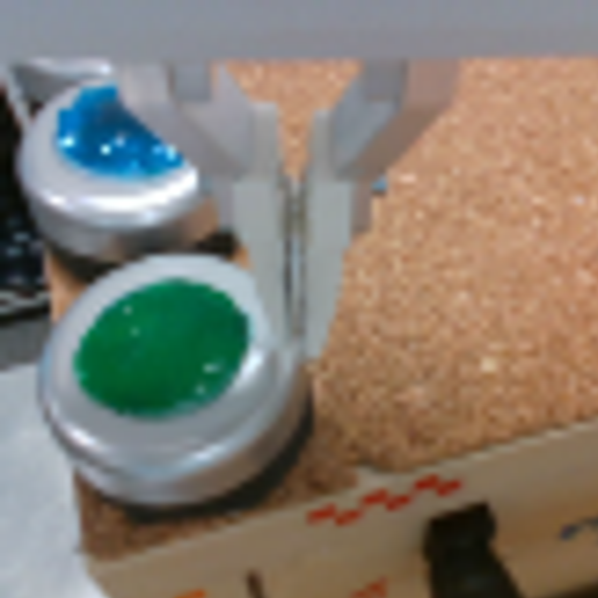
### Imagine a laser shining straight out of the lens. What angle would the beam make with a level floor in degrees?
~53 deg

